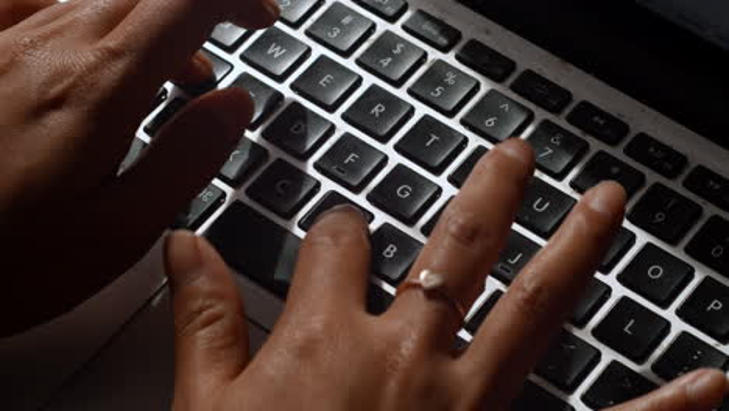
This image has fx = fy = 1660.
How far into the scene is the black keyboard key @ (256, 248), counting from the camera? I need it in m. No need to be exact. 0.50 metres
